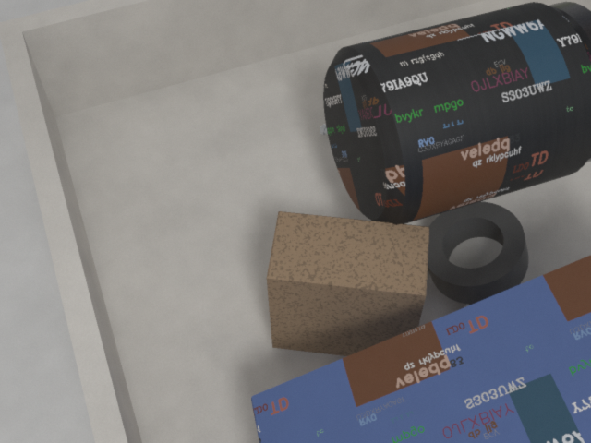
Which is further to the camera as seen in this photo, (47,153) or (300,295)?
(47,153)

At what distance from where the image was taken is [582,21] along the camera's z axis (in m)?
0.381

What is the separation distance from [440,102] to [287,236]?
9.2cm

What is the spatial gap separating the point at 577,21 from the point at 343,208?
16.4cm

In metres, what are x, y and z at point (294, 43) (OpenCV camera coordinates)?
(-0.001, -0.117, 0.541)

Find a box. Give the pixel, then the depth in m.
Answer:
(344, 282), 0.363 m

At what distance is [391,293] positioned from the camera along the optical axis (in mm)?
363

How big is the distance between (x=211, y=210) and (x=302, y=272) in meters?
0.125

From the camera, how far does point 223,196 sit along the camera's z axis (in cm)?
48.2

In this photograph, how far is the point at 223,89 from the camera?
52.9 centimetres

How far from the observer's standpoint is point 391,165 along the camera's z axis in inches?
13.89

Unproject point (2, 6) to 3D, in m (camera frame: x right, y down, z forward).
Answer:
(-0.208, -0.152, 0.580)

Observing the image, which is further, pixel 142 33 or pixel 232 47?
pixel 232 47

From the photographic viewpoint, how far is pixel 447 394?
30.7cm

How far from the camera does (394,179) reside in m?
0.356

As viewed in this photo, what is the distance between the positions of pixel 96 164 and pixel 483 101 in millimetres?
247

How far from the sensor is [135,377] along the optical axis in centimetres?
41.9
